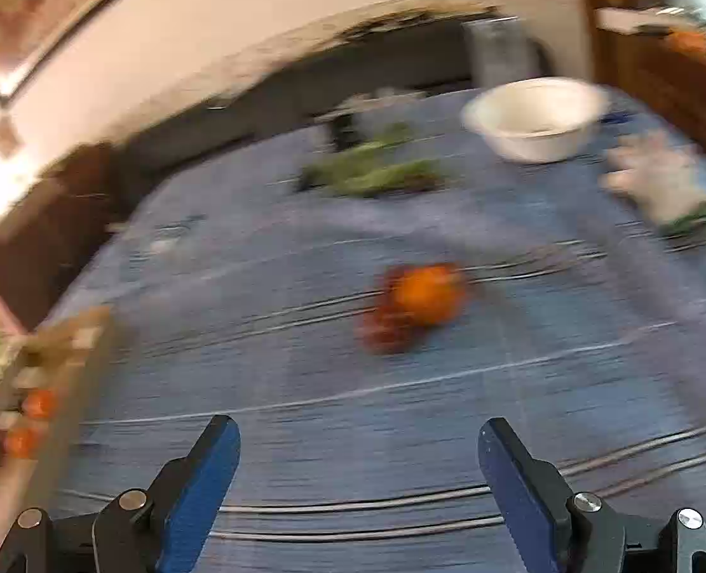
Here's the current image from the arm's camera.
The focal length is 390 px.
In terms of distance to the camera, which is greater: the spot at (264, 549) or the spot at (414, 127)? spot at (414, 127)
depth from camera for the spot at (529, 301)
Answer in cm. 23.1
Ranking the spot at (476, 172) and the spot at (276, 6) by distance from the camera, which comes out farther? spot at (276, 6)
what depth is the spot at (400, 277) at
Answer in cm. 25.1
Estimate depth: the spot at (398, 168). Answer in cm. 40.2
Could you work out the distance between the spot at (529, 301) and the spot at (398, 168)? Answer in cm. 22.7
